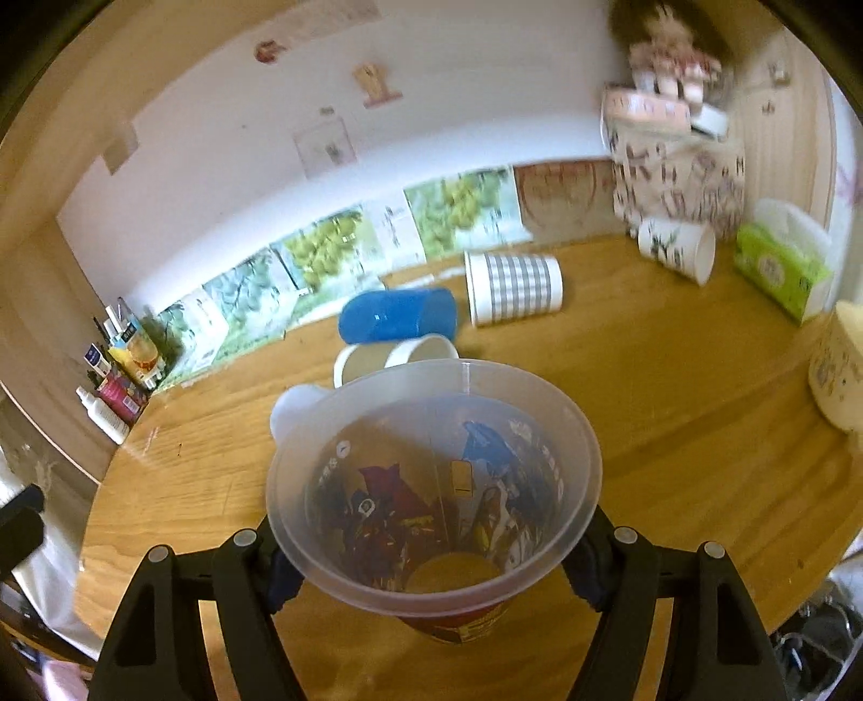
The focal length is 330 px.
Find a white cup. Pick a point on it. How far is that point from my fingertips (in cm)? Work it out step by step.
Where the fingertips would meet: pixel (439, 472), depth ≈ 12.9 cm
White cup: pixel (505, 286), depth ≈ 27.1 cm
Ahead = object depth - fingertip depth = 27.1 - 12.9 = 14.2 cm
Right of the fingertips ≈ 5.7 cm
Down from the fingertips ≈ -11.6 cm
Total distance = √(ahead² + right² + down²) = √(14.2² + 5.7² + (-11.6)²) = 19.2 cm
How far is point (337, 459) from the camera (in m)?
0.104
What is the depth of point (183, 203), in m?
0.336
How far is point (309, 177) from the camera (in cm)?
36.3
